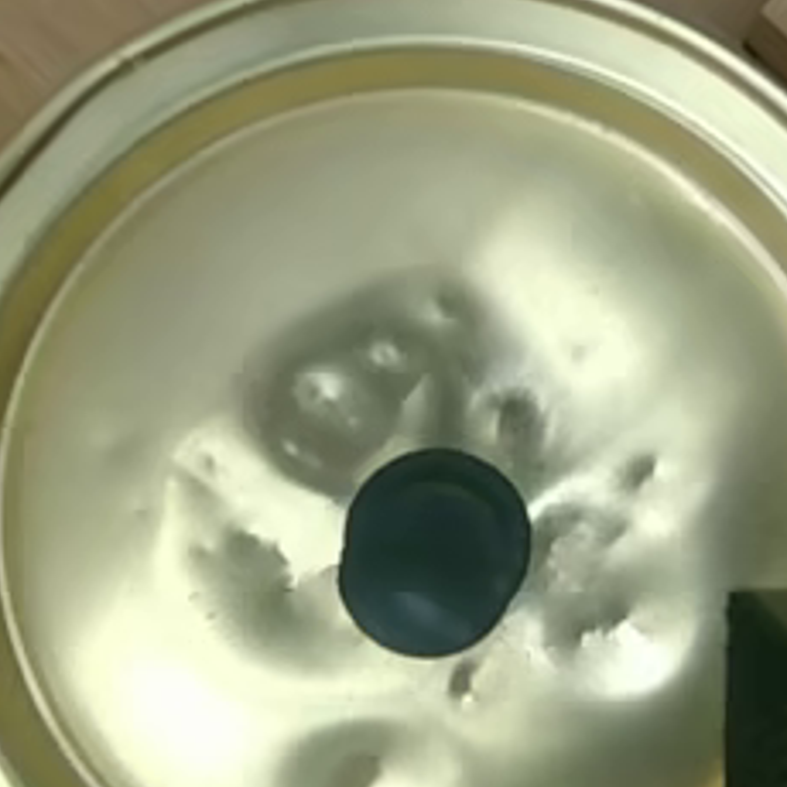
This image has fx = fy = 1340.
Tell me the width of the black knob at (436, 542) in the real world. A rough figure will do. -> 1 inch.
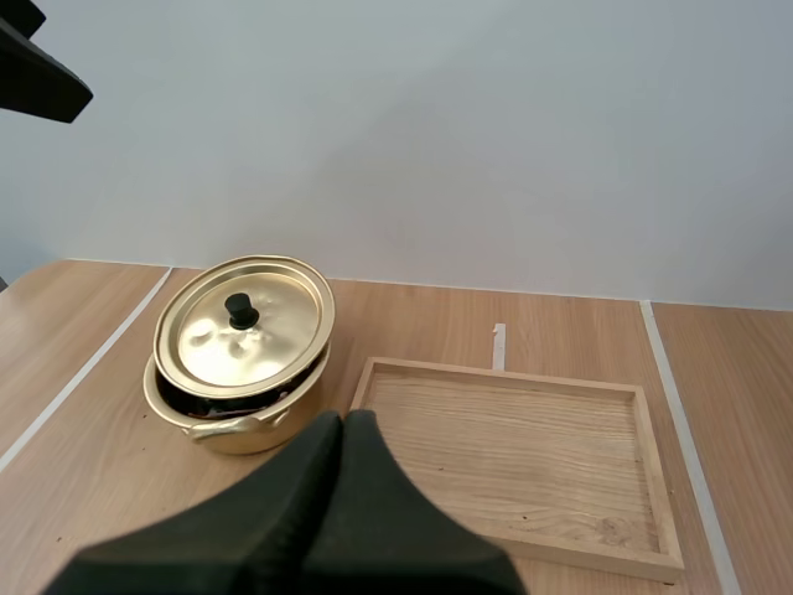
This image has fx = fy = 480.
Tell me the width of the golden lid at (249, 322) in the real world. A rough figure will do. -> 7 inches.
